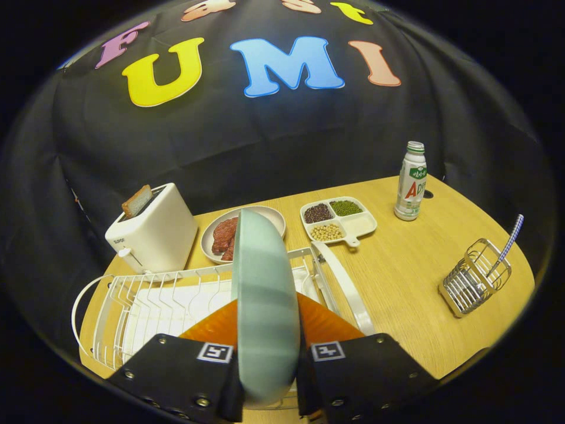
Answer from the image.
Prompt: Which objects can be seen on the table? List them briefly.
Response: Toaster, dish rack, bowl, divided dish, bottle, wire basket

Prompt: What is the direct line distance between the white toaster seen at [155, 235] and the white bottle seen at [410, 183]?
Response: 52.1 cm

Prompt: What is the depth value of the wooden table seen at [410, 277]?
Response: 26.6 cm

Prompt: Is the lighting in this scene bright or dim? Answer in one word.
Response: Bright

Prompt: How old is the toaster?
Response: The photo can't show how old the toaster is.

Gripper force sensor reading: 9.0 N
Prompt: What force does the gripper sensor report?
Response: 9.0 N

